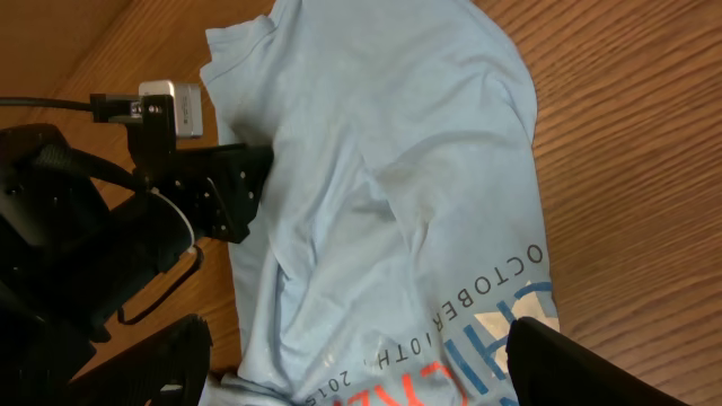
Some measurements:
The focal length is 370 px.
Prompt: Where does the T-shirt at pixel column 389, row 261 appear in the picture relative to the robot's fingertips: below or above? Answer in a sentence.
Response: The T-shirt at pixel column 389, row 261 appears above the robot's fingertips in the picture.

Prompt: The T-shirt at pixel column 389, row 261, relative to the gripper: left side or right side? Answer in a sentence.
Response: In this image, the T-shirt at pixel column 389, row 261 sits on the gripper's right.

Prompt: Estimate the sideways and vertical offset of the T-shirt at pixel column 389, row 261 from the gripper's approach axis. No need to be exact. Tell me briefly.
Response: You'd move 0.03 m right and 0.12 m down.

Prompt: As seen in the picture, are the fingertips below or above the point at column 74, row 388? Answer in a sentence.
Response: The fingertips appear above the point at column 74, row 388 in the picture.

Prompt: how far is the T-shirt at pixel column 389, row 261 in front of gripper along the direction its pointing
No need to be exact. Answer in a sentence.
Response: Moving straight along its axis, the tool tip reaches the level of the T-shirt at pixel column 389, row 261 after 0.22 m.

